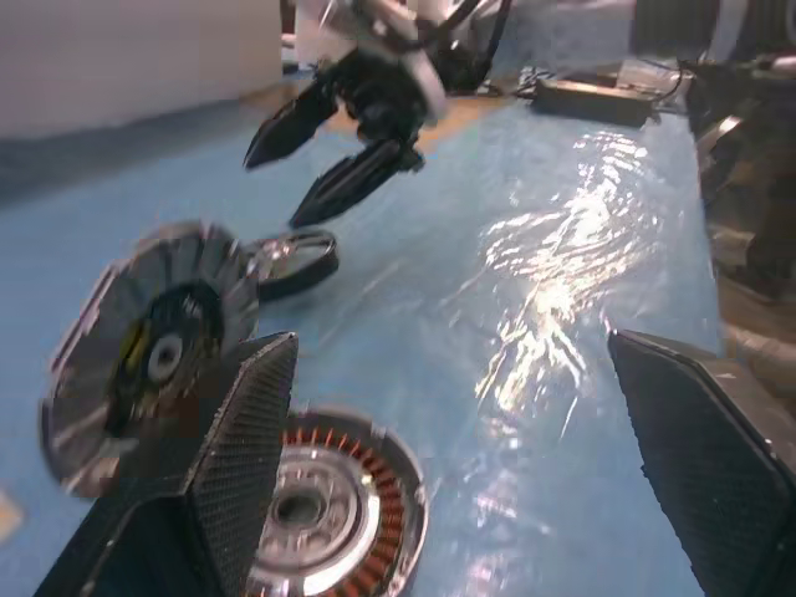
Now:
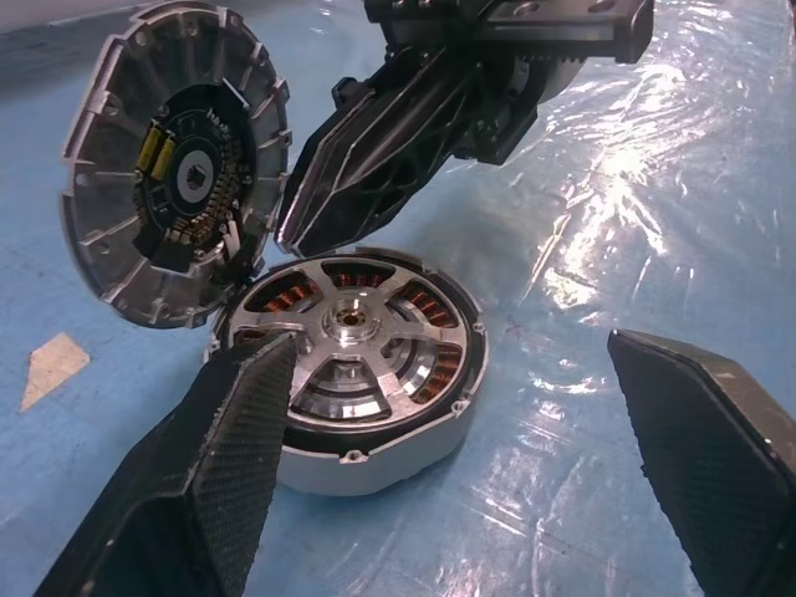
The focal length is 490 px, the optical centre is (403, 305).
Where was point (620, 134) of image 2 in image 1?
[551, 269]
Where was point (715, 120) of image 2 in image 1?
[634, 255]
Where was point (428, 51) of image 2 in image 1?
moved
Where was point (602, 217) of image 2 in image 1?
[534, 355]
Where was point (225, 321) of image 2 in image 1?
hidden
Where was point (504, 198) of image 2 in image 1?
[445, 337]
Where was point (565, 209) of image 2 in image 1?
[500, 347]
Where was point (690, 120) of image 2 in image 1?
[613, 255]
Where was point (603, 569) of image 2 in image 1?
out of view
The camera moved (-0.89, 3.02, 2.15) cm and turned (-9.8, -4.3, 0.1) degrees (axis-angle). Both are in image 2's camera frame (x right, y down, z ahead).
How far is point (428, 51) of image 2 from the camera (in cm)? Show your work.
Same point in image 1: it moved, so can't triangulate
Depth by eye: about 14.8 cm
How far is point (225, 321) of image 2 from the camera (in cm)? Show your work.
Same point in image 1: hidden, so can't triangulate
Depth by eye: about 15.6 cm
